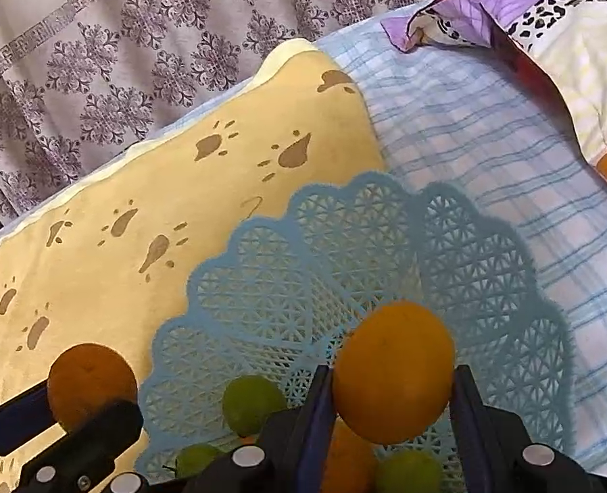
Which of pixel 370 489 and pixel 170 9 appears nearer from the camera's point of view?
pixel 370 489

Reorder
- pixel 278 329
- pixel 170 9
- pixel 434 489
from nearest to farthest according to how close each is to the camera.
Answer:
pixel 434 489 → pixel 278 329 → pixel 170 9

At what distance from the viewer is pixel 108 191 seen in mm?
515

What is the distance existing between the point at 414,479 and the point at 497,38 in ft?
1.074

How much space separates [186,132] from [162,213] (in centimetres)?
15.4

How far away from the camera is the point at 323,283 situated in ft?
0.765

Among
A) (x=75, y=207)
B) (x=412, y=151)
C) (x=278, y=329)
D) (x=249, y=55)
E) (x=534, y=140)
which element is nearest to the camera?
(x=278, y=329)

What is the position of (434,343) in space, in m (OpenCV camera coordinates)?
(0.035, 0.026, 0.106)

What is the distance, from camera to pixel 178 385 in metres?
0.219

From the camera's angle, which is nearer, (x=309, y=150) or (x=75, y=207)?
(x=309, y=150)

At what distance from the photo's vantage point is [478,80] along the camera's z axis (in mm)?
357

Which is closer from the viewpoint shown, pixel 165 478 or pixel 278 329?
pixel 165 478

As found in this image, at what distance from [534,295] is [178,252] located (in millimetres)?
294

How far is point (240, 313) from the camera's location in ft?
0.791

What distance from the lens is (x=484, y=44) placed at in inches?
13.10

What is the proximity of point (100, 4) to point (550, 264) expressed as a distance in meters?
0.863

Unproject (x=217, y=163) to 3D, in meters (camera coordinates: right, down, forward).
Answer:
(-0.095, -0.088, 0.437)

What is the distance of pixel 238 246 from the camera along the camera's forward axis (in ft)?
0.782

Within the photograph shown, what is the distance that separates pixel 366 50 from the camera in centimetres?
47.0

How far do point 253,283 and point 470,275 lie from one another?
0.125m

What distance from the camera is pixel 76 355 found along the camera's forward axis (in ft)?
0.471

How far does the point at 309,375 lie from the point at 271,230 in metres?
0.083

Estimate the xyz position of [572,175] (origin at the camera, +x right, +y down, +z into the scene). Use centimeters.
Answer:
(17.5, -5.1, 23.1)
